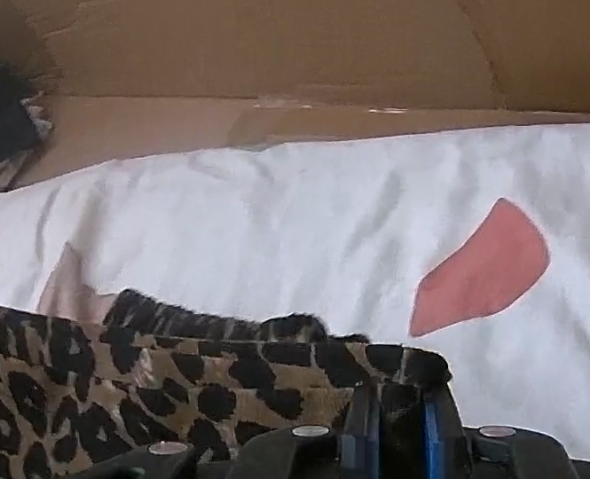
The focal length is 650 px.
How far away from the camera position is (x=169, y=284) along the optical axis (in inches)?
15.24

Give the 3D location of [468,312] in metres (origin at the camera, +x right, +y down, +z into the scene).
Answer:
(0.076, 0.033, 0.282)

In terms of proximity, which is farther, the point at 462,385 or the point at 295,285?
the point at 295,285

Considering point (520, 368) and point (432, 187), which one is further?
point (432, 187)

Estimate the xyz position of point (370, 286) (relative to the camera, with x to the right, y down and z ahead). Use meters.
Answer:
(0.037, 0.023, 0.319)

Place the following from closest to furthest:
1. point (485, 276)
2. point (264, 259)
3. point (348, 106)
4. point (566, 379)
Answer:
point (566, 379) < point (485, 276) < point (264, 259) < point (348, 106)

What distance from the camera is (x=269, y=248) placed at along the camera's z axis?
0.37m

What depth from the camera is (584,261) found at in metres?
0.27

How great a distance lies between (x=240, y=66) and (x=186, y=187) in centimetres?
10.9

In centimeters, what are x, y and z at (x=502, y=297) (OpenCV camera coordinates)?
(9.1, 2.6, 27.8)

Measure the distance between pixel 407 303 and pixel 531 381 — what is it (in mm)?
74

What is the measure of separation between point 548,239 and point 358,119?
0.18 metres

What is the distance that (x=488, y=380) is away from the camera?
25.6 cm

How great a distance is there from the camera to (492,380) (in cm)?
25.6

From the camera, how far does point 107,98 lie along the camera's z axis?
0.63 m

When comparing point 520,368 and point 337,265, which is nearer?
point 520,368

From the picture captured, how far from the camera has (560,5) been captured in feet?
0.93

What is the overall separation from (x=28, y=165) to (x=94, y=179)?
6.65 inches

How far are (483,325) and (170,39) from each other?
352 mm

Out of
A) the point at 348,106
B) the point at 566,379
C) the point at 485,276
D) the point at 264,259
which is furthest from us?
the point at 348,106

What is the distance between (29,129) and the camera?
2.098 feet

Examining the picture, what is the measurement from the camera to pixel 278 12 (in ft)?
1.35

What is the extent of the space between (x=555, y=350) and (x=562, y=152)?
0.368ft
